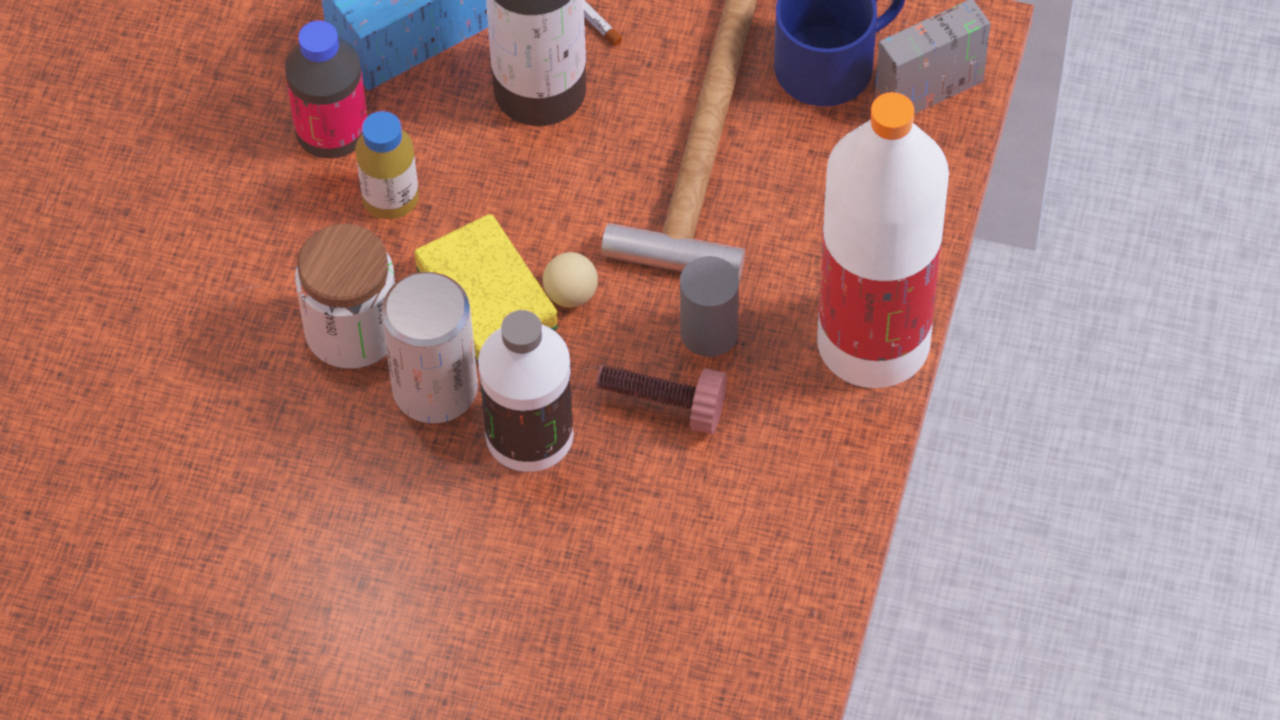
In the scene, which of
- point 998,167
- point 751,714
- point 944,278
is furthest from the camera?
point 998,167

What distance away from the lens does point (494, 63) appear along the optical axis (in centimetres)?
289.5

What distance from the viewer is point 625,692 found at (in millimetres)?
2670

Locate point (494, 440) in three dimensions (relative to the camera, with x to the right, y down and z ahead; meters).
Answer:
(-0.110, 0.061, 2.749)

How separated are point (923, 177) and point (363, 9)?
547 millimetres

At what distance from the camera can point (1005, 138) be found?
11.762 feet

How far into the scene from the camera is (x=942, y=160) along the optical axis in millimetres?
2621

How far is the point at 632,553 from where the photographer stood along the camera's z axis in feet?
8.96

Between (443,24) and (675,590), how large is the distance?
0.53m

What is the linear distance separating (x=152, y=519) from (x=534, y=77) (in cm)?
46.6

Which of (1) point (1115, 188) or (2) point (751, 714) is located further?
(1) point (1115, 188)

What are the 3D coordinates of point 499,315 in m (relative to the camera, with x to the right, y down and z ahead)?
(-0.109, -0.035, 2.810)

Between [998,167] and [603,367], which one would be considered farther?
[998,167]

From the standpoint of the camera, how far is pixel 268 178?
291.0cm

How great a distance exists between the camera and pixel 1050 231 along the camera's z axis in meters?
3.75

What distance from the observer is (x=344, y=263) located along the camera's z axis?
274.5 cm

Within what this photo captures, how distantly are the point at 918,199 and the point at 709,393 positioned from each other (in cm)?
25.1
